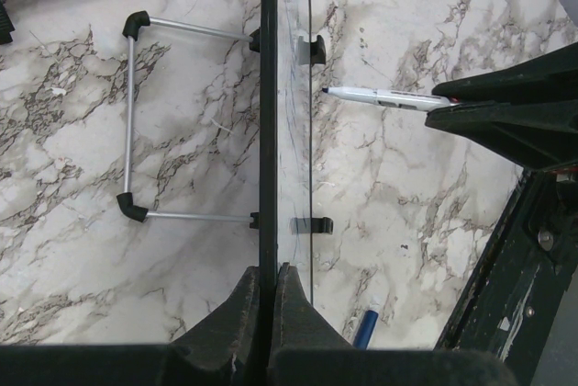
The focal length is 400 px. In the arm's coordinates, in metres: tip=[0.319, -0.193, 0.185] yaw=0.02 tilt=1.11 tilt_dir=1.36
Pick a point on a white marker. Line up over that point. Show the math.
White marker: at (402, 100)
Where the gripper would land: (185, 287)
Error right in the picture ~ 0.097 m
Error up in the picture ~ 0.107 m
Picture right, in the arm's axes = (cos(yaw), sin(yaw)) = (cos(0.02), sin(0.02)) = (1.000, 0.020)
Picture up, in the arm's axes = (-sin(yaw), cos(yaw)) = (-0.020, 1.000)
Move = error right * picture right + error up * picture up = 0.097 * (1.000, 0.020) + 0.107 * (-0.020, 1.000) = (0.095, 0.109) m
New position = tip + move = (0.319, -0.193) + (0.095, 0.109) = (0.414, -0.084) m
Length of the move = sqrt(0.095**2 + 0.109**2) = 0.145 m
Lined up before the move (within 0.02 m)? 0.145 >= 0.02, so no
